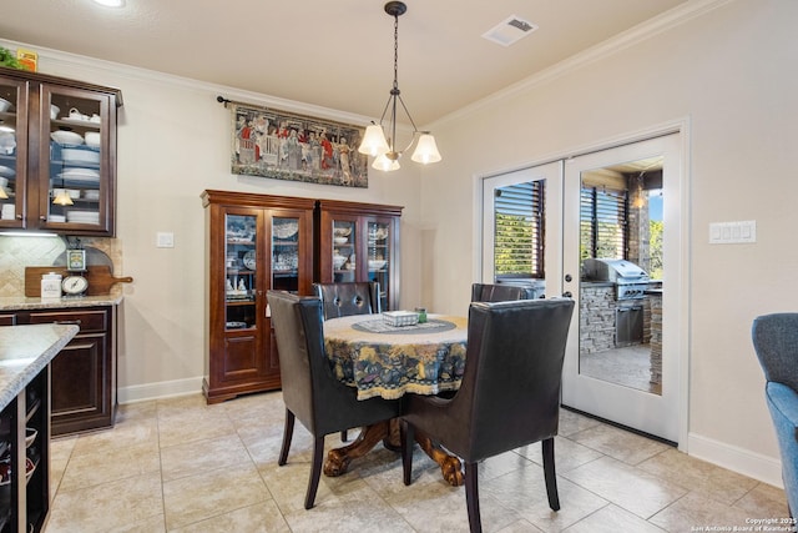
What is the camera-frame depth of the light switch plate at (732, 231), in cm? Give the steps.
Opposite edges: (708, 233), (756, 231)
True size across the line of sight: about 26.0 cm
Size in pixels = sqrt((756 - 708)^2 + (233 - 231)^2) = 48 px
Focal length: about 410 px
Distance from the camera = focal length * true size / size in pixels = 410 * 26.0 / 48 = 222.1 cm
